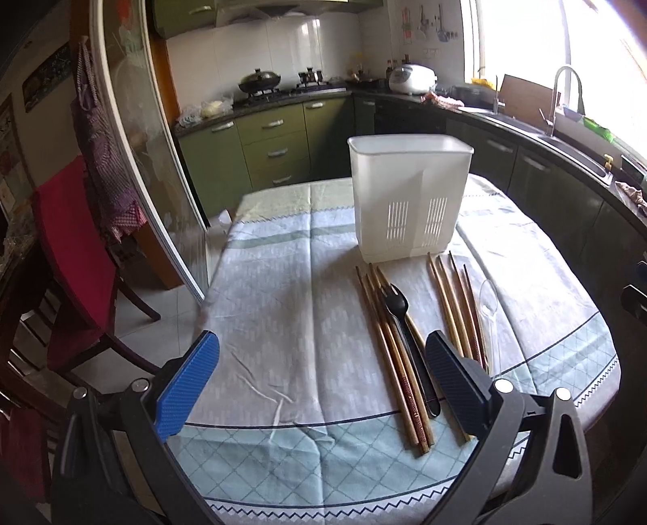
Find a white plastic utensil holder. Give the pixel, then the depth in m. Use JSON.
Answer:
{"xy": [409, 198], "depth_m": 0.264}

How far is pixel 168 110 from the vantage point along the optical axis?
4.094 feet

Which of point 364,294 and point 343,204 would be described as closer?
point 364,294

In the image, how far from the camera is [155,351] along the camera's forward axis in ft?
3.421

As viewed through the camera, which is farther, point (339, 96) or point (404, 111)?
point (339, 96)

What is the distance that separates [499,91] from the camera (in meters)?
0.900

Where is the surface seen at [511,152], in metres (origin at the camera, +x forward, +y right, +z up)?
(0.686, 0.742, 0.439)

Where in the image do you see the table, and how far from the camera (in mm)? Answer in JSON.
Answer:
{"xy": [283, 315], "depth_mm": 300}

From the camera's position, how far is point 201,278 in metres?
1.151

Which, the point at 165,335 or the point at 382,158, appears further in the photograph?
the point at 165,335

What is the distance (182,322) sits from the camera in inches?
46.19

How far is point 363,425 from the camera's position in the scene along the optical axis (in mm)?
197

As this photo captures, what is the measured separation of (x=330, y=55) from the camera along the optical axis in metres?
1.665

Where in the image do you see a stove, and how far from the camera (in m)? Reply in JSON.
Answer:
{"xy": [277, 93], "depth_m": 1.540}

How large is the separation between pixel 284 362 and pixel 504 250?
377mm

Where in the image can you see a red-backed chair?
[69,259]

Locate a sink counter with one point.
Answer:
(566,141)

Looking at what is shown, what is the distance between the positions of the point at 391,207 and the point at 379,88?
71.23 inches

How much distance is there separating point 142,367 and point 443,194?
1.198 m

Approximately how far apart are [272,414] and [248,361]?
2.74 inches

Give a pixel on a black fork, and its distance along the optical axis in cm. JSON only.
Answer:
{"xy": [398, 311], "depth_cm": 27.0}

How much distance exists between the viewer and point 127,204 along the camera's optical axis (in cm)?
82.8

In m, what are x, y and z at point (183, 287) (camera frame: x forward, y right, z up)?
(1.364, -0.848, -0.143)
